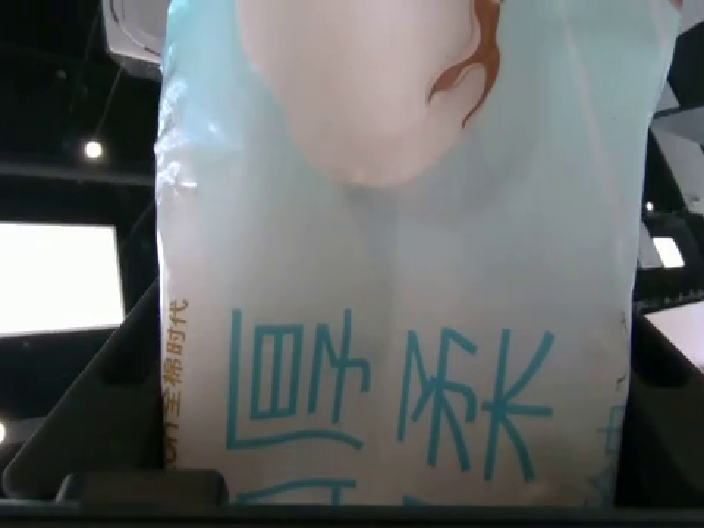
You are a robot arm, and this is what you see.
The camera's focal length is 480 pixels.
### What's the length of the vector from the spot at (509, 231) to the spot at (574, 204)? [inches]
0.5 inches or so.

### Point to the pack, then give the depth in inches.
(404, 294), 3.1 inches

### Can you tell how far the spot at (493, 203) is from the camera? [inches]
Approximately 3.1 inches.

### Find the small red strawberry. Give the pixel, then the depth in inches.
I can't tell, because I don't see any small red strawberry.

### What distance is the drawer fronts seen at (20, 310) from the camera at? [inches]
I can't tell, because I don't see any drawer fronts.

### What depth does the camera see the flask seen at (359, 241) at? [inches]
I can't spot any flask.

